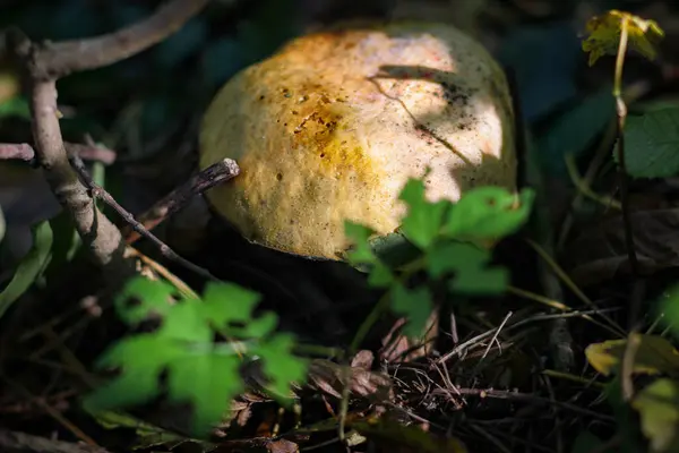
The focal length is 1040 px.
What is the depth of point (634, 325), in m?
0.39
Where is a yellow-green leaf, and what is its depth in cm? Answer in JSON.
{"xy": [612, 33], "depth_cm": 38.5}
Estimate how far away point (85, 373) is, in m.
0.42
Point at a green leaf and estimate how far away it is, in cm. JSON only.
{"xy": [191, 350], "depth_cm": 31.2}
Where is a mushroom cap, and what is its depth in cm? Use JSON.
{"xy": [355, 131], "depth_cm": 37.8}
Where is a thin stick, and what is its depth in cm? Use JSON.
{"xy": [134, 221], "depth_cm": 37.8}
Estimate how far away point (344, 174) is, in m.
0.37
